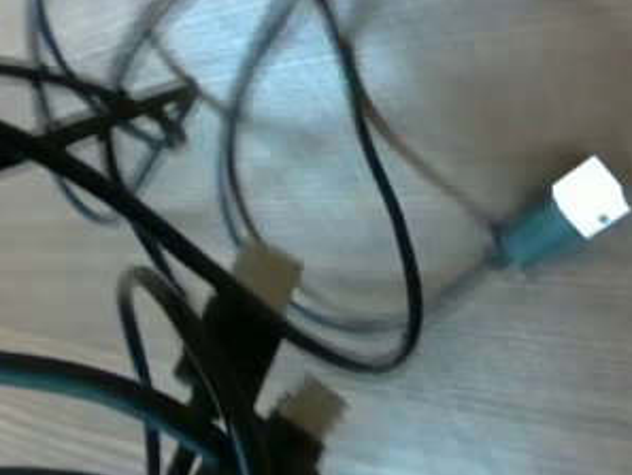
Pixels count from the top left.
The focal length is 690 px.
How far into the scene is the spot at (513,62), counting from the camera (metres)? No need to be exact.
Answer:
It's 0.18m away.
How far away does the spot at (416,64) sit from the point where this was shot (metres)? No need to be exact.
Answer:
I'd estimate 0.19m.
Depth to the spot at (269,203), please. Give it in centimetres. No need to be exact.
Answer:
About 23cm from the camera.
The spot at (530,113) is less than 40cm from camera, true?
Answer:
yes
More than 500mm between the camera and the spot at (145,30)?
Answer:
no
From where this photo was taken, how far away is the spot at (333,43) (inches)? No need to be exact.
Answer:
Looks like 8in.
